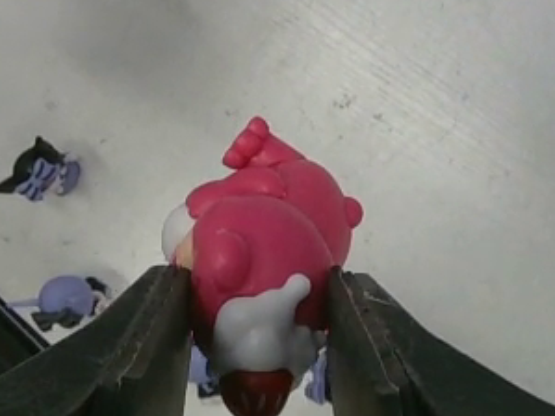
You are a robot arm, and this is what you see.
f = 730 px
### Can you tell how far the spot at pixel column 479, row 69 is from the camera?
47.7cm

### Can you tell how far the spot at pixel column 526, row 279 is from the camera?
47.0cm

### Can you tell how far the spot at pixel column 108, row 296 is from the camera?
53.5cm

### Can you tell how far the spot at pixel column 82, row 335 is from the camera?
9.3cm

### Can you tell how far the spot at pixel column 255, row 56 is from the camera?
51.2cm

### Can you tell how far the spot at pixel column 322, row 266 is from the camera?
13.7cm

